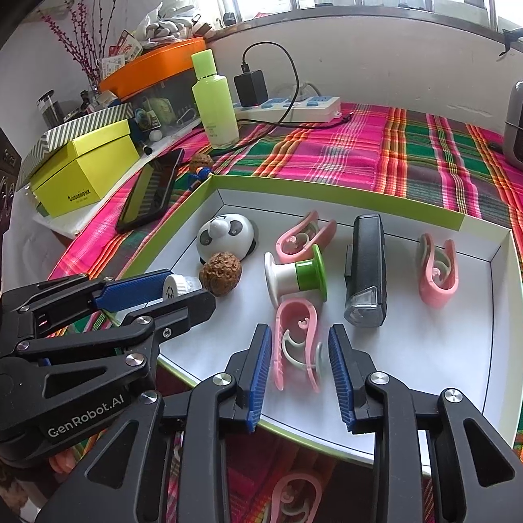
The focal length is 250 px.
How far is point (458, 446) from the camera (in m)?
0.04
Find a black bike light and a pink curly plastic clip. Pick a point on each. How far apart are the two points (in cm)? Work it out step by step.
Black bike light: at (366, 274), depth ≈ 12.4 cm
Pink curly plastic clip: at (297, 348), depth ≈ 12.1 cm
Offset in the image plane ≈ 5.1 cm
Depth offset = 12.4 − 12.1 = 0.3 cm
Total distance = √(offset in the image plane² + depth offset²) = √(5.1² + 0.3²) = 5.1 cm
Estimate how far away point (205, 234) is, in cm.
17.2
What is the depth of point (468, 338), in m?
0.12
